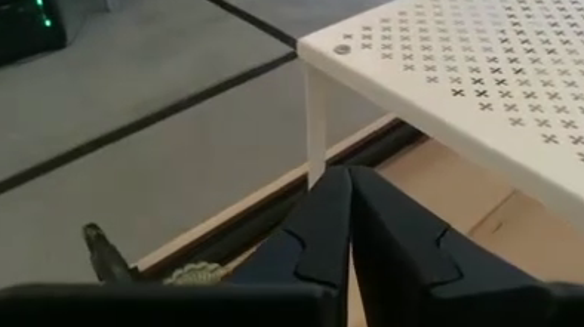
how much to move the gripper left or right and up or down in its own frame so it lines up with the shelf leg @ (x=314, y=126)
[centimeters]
left: 0.5 / down: 7.3
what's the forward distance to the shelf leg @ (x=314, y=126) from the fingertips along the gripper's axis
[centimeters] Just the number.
21.9
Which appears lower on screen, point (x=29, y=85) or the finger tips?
the finger tips
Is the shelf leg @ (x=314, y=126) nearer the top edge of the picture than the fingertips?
yes
